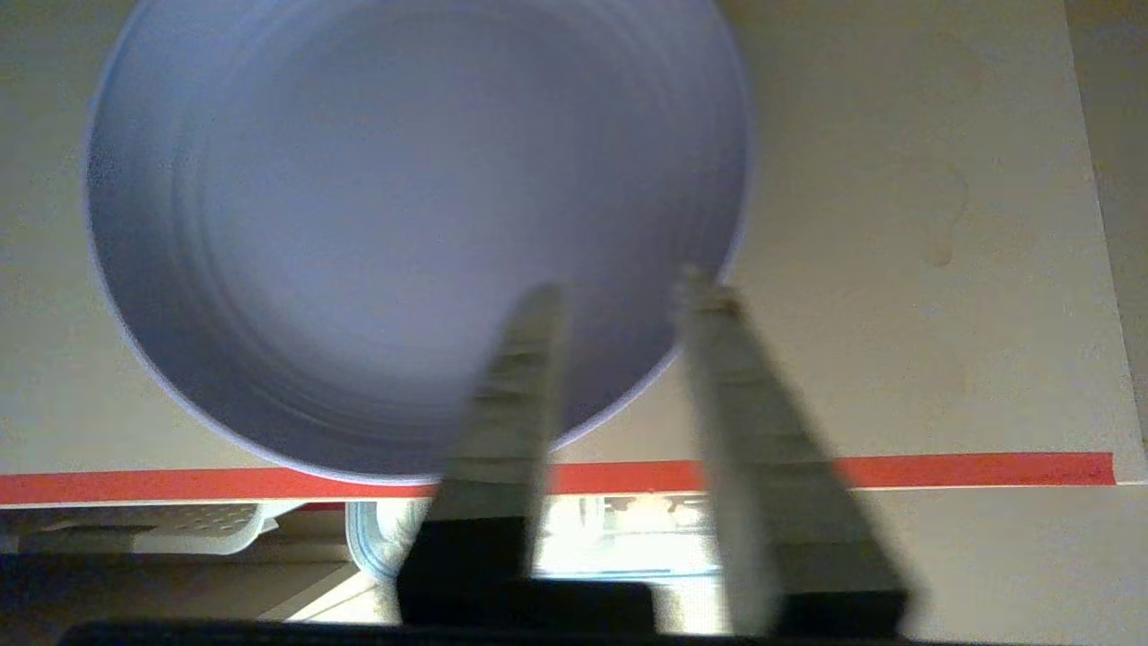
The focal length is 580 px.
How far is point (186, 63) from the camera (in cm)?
19.2
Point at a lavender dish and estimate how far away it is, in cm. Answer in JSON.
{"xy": [403, 224], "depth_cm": 19.7}
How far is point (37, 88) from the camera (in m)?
0.209
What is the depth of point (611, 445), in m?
0.183
